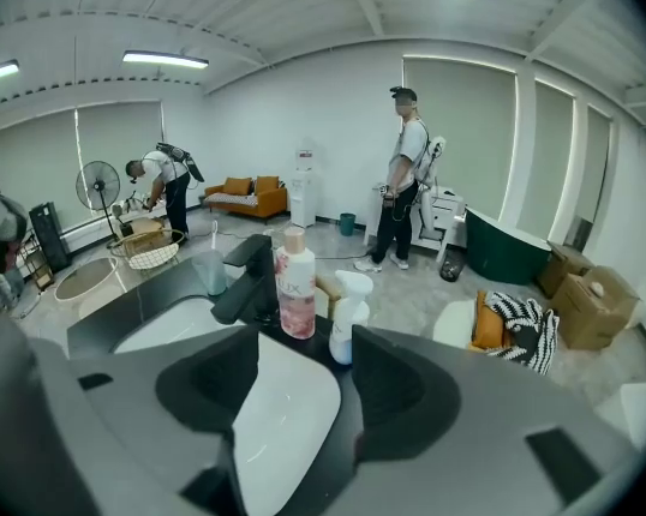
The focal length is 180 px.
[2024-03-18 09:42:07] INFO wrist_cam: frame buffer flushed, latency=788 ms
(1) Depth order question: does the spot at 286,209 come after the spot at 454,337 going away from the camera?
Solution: Yes
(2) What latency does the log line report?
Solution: 788 ms
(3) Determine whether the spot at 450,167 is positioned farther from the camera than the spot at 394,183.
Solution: Yes
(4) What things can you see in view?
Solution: Sink, faucet, bottles, fan, sofa, bathtub, cardboard boxes, water dispenser, people
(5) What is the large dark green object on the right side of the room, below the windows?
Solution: It is a bathtub.
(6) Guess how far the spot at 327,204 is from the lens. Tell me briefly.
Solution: I'd say 9.1 feet.
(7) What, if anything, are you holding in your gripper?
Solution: My gripper doesn't appear to be holding anything.
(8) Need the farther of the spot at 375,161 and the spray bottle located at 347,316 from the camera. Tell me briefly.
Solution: The spot at 375,161 is more distant.
